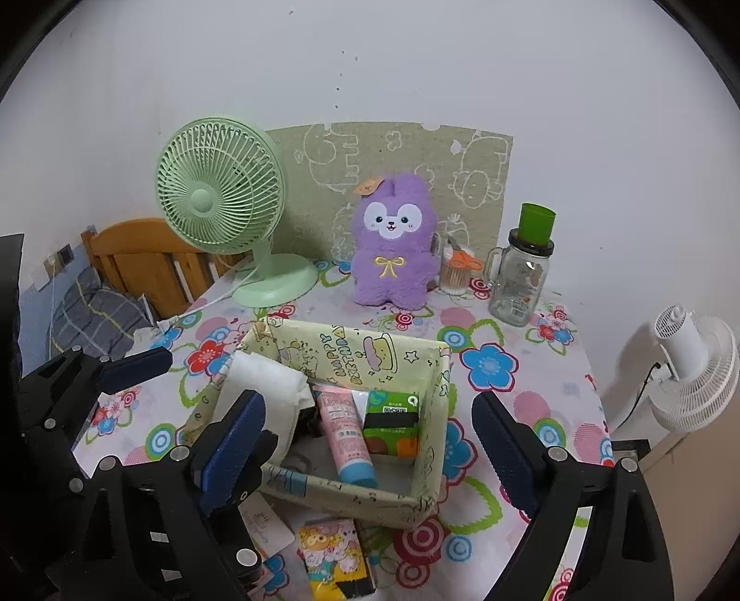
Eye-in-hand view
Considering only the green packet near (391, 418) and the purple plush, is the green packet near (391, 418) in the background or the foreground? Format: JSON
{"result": "the foreground"}

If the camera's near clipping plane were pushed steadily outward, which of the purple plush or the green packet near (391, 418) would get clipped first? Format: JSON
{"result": "the green packet"}

